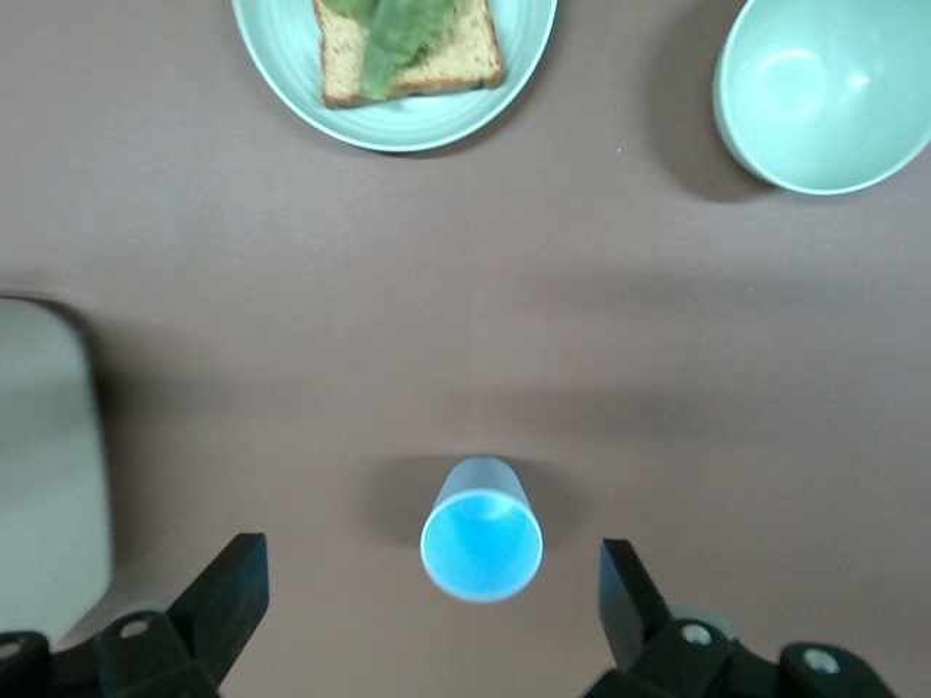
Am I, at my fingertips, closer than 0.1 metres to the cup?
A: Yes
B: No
B
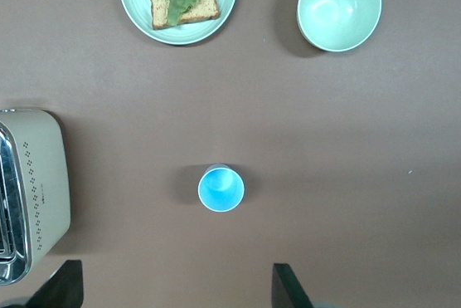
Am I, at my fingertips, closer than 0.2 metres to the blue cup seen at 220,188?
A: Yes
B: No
B
